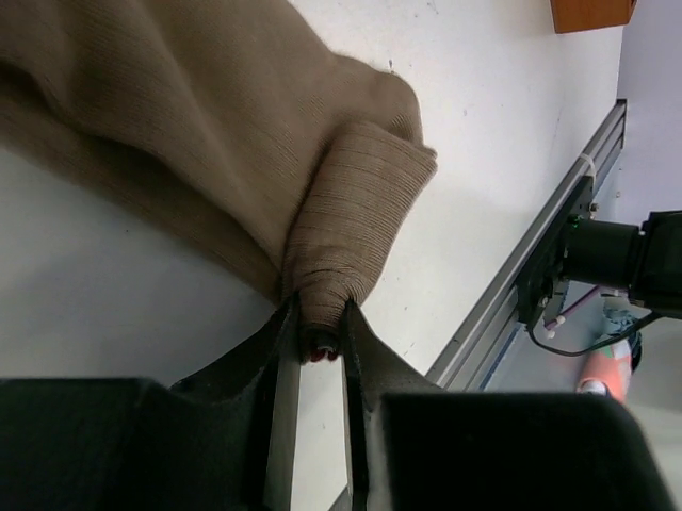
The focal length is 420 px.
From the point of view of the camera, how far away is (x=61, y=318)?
0.104 meters

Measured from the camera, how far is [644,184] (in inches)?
23.99

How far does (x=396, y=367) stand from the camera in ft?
0.283

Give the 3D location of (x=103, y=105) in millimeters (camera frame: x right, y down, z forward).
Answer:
(-55, -36, 96)

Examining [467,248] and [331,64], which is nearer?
[331,64]

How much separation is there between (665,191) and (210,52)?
0.701 meters

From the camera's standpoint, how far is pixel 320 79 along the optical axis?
0.148 meters

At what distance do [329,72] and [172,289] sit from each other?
0.305ft

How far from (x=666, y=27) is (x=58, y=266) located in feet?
2.161

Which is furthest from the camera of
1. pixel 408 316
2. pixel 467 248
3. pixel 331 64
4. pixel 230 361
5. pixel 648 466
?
pixel 467 248

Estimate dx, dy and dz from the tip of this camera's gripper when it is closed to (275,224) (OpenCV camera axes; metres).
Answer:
(-0.016, -0.029, -0.008)

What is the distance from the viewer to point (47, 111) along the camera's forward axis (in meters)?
0.092

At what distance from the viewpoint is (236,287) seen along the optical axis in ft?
0.467

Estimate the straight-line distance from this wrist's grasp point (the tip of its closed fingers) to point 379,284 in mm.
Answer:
63

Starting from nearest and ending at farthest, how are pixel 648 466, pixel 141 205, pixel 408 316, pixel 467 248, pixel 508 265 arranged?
1. pixel 648 466
2. pixel 141 205
3. pixel 408 316
4. pixel 467 248
5. pixel 508 265

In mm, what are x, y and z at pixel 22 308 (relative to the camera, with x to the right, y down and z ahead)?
(-75, 12, 97)

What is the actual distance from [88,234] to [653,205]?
0.747 m

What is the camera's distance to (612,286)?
384mm

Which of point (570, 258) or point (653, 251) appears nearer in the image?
point (653, 251)

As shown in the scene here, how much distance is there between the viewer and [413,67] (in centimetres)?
19.4

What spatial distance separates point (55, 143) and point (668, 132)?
2.286ft

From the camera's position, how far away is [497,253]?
1.041 ft

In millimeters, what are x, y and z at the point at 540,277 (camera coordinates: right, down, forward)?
(182, 17, 376)

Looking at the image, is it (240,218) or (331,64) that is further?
(331,64)

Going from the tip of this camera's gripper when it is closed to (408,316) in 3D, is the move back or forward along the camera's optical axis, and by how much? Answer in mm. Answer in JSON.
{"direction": "forward", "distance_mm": 85}

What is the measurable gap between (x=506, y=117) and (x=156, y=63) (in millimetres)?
248

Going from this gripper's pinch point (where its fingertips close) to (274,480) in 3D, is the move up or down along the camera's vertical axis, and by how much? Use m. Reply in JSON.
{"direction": "down", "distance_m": 0.026}
